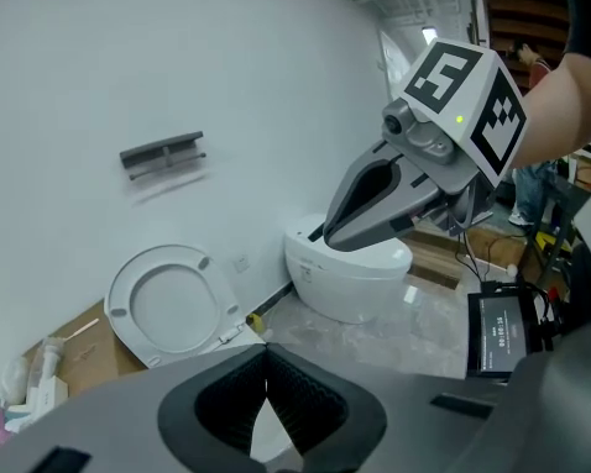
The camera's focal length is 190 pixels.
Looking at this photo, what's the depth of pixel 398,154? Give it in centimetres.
15.2

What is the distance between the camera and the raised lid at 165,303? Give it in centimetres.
45.1

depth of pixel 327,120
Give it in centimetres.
123.1

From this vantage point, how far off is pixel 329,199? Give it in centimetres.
144.8

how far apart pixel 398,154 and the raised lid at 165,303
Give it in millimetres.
622

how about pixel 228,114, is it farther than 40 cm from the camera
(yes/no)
yes

